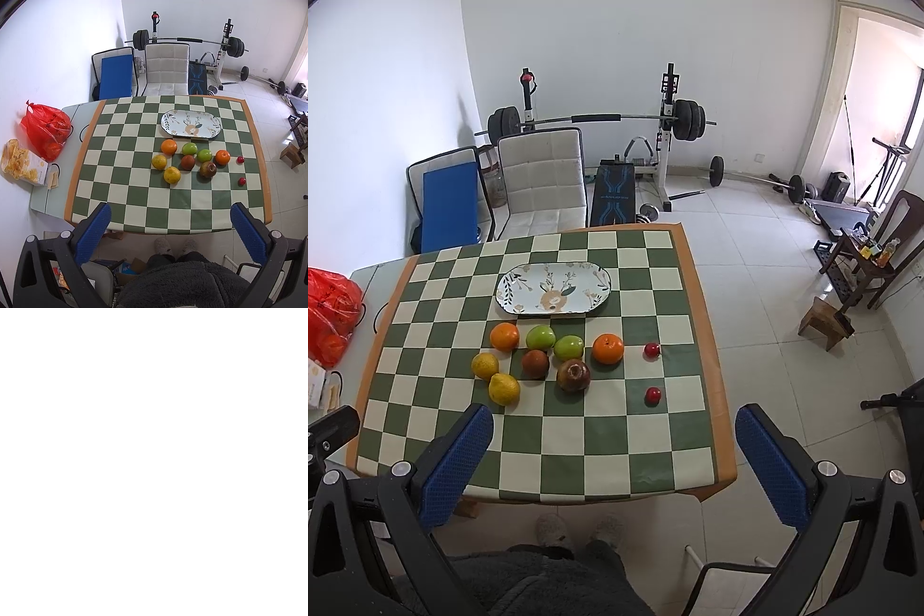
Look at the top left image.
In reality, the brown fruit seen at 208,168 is 63 mm wide.
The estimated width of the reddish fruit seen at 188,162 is 59 mm.
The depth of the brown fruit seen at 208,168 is 514 mm.
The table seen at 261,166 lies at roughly 575 mm from the camera.
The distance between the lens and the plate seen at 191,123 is 661 mm.
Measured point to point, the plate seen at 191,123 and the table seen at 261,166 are 387 mm apart.
